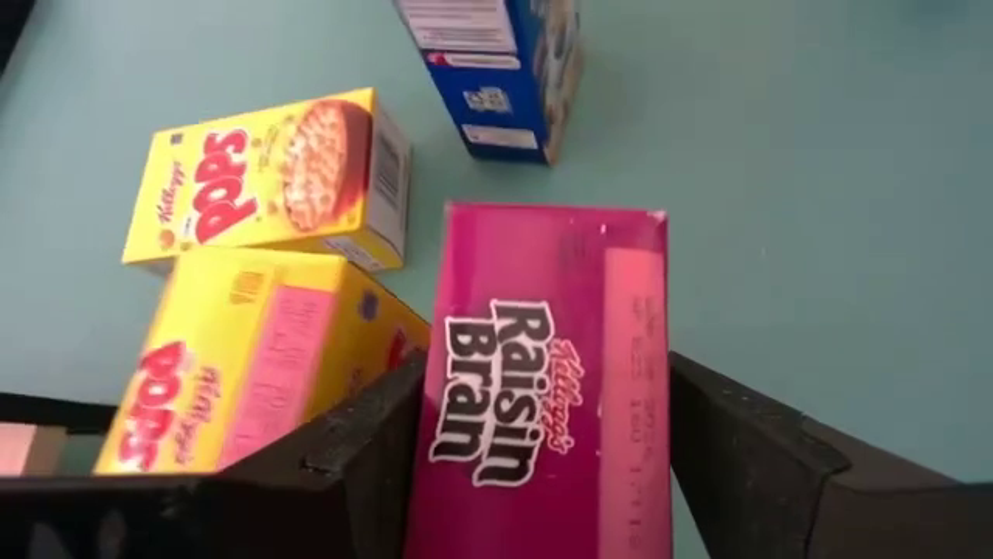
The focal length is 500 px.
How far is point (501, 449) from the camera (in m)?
0.08
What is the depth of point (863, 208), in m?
0.20
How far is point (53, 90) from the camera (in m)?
0.35
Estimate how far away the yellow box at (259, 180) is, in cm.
23.8
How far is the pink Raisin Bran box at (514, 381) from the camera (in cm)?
8.3
